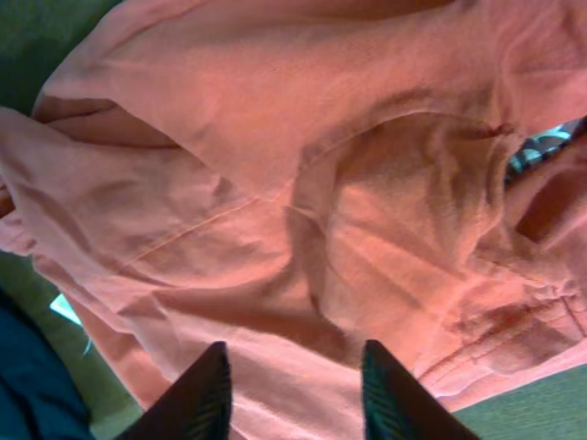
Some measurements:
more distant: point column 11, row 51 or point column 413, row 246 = point column 11, row 51
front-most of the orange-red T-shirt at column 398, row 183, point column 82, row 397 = the orange-red T-shirt at column 398, row 183
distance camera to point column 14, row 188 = 0.176 m
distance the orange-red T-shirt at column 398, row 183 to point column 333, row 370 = 0.091 m
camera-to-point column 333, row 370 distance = 0.180 m
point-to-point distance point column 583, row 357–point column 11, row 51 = 0.301 m
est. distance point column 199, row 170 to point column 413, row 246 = 0.093 m
